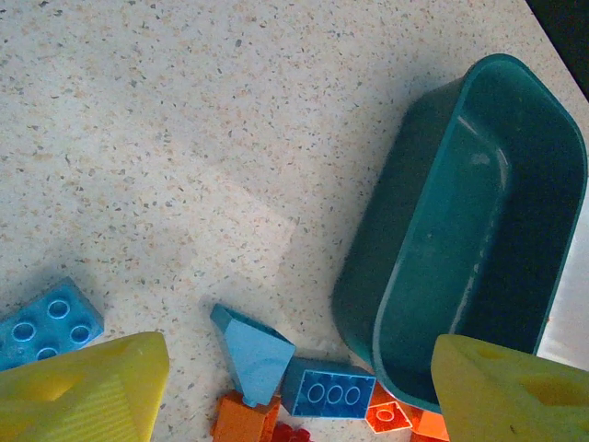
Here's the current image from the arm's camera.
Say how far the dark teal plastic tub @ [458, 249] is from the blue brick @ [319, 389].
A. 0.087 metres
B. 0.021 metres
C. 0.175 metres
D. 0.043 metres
C. 0.175 metres
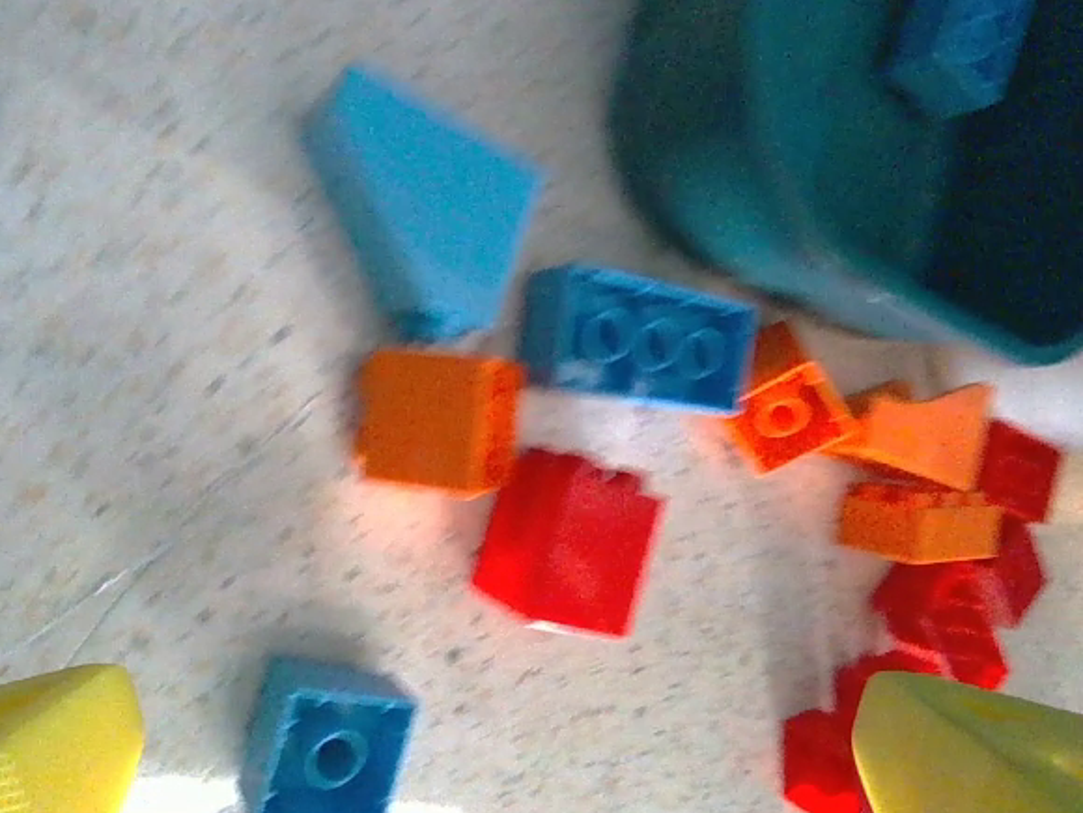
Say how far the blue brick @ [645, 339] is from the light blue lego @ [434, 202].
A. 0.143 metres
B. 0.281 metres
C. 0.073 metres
C. 0.073 metres
